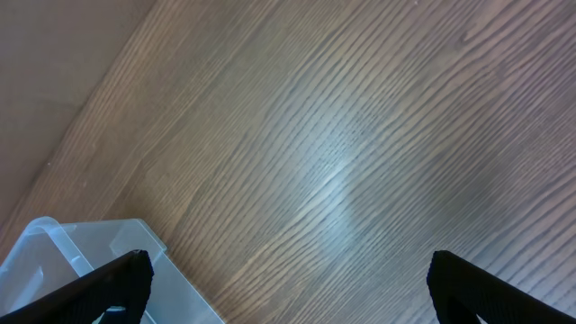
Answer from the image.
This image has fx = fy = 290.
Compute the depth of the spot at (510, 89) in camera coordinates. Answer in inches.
around 12 in
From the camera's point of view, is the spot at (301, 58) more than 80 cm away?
no
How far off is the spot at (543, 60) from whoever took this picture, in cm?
around 29 cm
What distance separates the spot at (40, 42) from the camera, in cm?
around 38 cm
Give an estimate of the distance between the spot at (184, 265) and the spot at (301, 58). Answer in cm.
around 33 cm
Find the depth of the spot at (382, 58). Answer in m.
around 0.34 m
